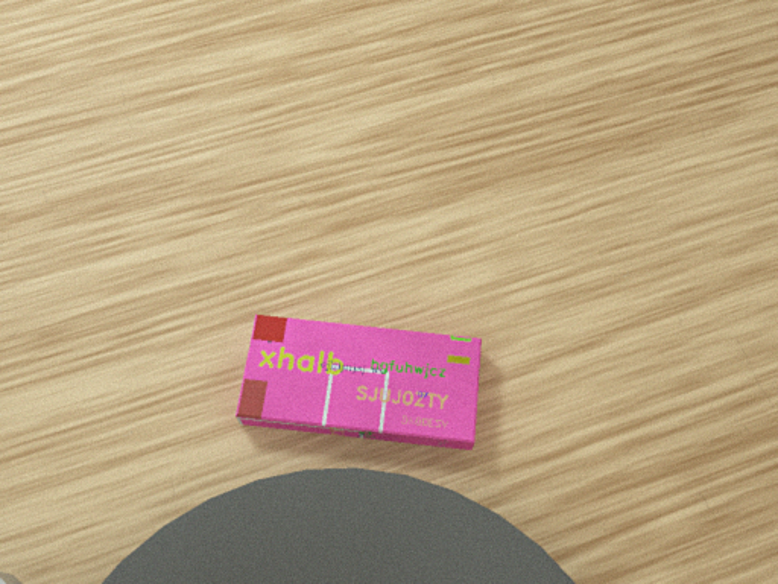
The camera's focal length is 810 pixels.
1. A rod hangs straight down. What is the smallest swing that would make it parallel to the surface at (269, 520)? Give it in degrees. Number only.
77
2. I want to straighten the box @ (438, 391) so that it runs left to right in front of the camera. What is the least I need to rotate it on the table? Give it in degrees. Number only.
6
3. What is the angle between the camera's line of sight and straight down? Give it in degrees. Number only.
25
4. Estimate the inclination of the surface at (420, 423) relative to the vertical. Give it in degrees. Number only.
90
